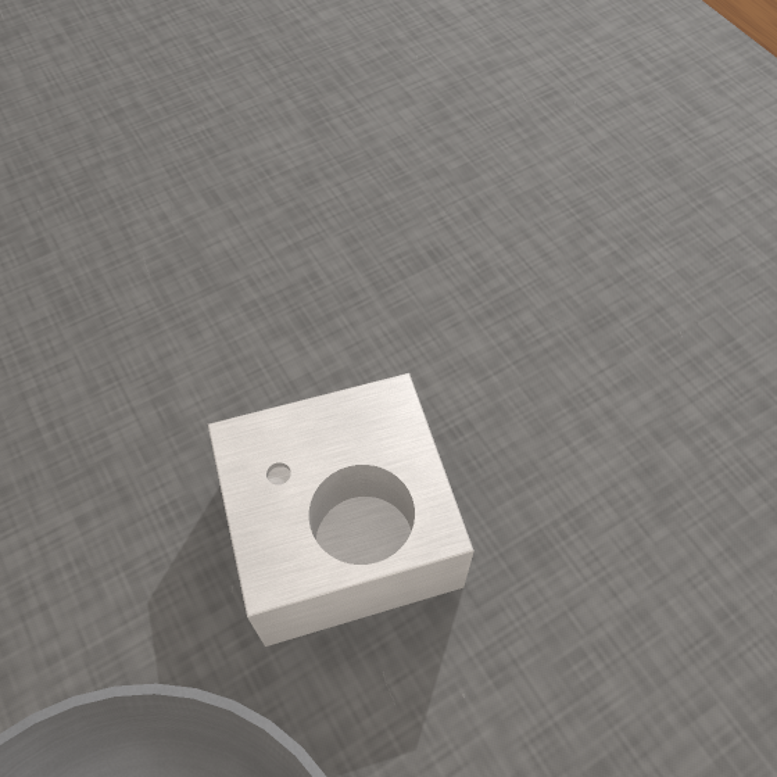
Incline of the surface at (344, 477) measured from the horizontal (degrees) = 90
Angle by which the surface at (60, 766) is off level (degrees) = 53
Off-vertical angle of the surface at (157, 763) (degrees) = 46
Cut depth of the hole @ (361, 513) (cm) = 3
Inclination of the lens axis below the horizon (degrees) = 60
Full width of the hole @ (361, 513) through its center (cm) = 4
